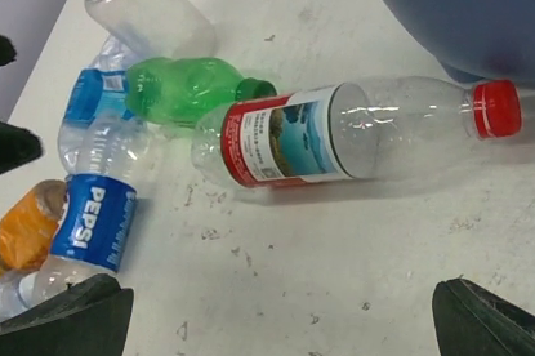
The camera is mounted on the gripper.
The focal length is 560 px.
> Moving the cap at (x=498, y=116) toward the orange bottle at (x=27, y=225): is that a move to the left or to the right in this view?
Left
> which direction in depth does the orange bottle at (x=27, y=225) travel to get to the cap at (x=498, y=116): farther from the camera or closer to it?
Closer
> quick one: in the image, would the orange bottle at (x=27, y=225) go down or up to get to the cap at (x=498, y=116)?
Up
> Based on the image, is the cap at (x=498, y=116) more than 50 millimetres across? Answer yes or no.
No
